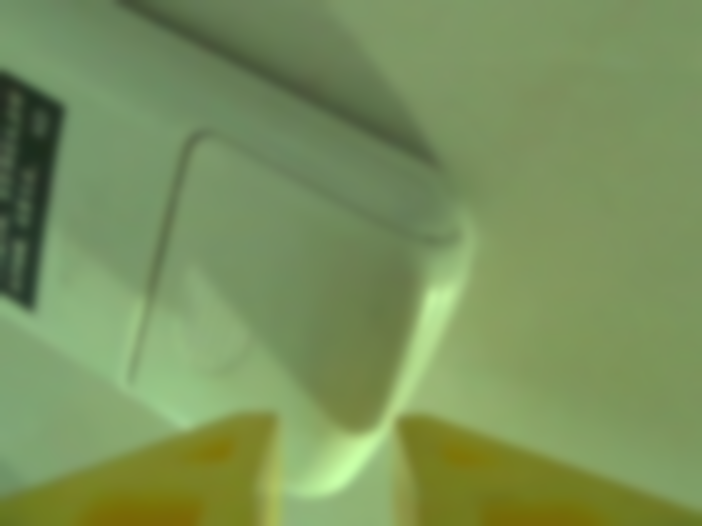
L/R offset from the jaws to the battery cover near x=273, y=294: Left: 0.8 centimeters
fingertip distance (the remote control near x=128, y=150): 4.5 centimeters
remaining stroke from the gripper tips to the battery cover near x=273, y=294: 0.6 centimeters
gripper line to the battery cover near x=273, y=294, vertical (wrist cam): Up: 1.9 centimeters
